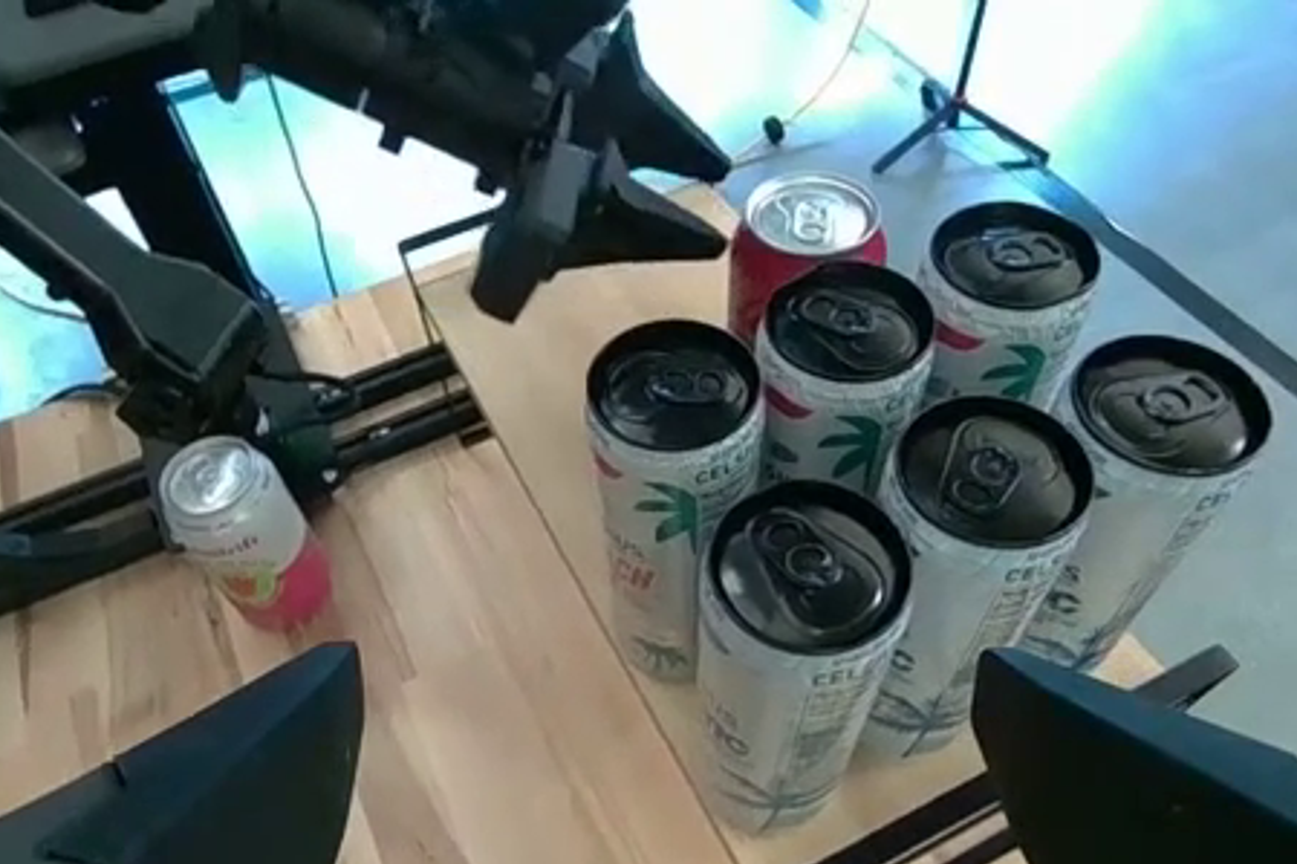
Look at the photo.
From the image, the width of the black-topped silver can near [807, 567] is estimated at 2 in.
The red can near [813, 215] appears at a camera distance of 15 in.
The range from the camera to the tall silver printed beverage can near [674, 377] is 12 in.
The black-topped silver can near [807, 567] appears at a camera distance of 10 in.
